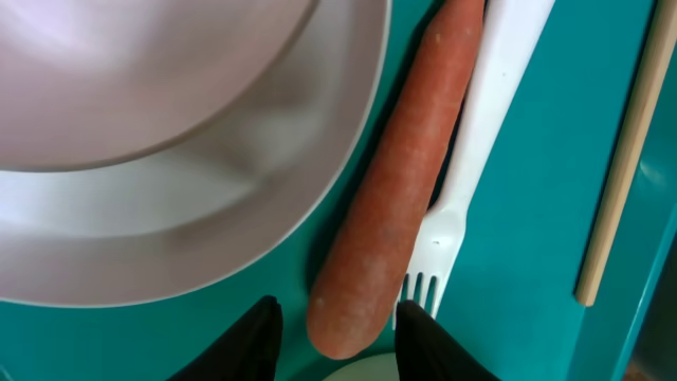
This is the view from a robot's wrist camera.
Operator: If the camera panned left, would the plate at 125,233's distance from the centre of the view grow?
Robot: no
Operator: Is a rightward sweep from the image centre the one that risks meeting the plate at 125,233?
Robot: no
